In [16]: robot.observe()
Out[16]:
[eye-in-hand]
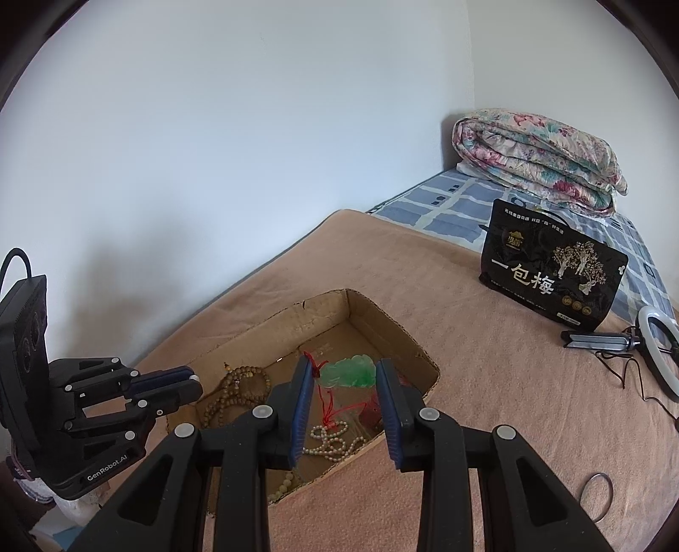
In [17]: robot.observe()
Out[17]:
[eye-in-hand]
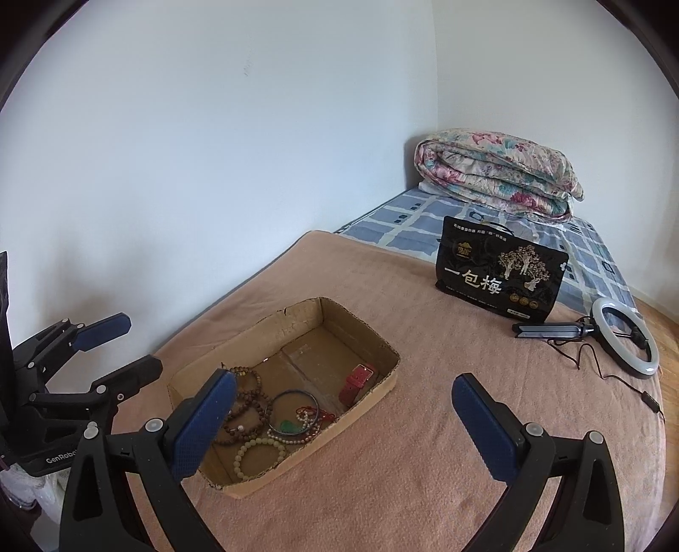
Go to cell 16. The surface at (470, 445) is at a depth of 62 millimeters.
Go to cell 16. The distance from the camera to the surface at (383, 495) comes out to 193 millimeters.
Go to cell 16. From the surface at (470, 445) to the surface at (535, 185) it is 1063 millimeters.
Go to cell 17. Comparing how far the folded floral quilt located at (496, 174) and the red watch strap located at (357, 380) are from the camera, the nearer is the red watch strap.
